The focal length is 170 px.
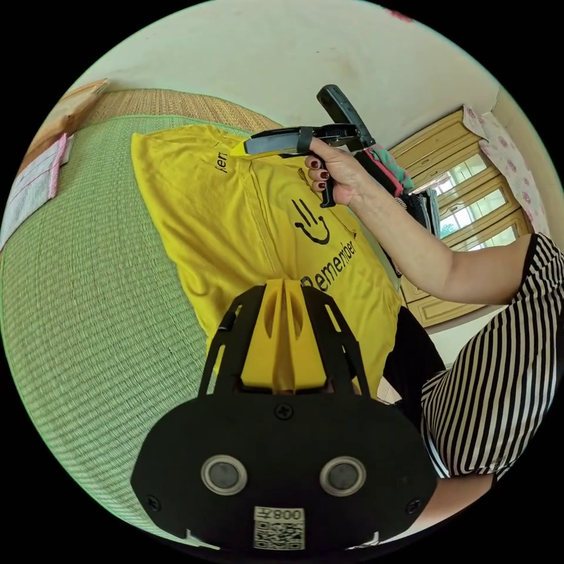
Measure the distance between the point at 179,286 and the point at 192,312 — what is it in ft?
0.09

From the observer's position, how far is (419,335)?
0.42 meters

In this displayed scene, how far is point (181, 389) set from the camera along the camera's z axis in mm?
107

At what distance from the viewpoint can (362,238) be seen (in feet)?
1.65

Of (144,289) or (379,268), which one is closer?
(144,289)

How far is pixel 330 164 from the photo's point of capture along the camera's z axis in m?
0.17

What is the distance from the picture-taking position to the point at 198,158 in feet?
0.59

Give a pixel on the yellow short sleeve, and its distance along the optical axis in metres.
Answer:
(235,217), 0.190 metres

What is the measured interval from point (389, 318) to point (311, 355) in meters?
0.44

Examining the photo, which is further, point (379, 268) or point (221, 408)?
point (379, 268)

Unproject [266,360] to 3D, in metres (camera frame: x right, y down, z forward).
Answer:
(-0.008, 0.033, 0.070)

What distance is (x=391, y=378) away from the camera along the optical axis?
1.342 ft

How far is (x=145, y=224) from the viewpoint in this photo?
0.13 m

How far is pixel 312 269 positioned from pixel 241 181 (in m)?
0.18

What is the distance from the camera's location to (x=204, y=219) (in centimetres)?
16.1

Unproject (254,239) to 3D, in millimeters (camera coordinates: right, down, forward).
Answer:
(-36, -58, 199)

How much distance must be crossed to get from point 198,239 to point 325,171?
180mm

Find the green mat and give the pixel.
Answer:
(88,305)

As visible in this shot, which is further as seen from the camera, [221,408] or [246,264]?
[246,264]
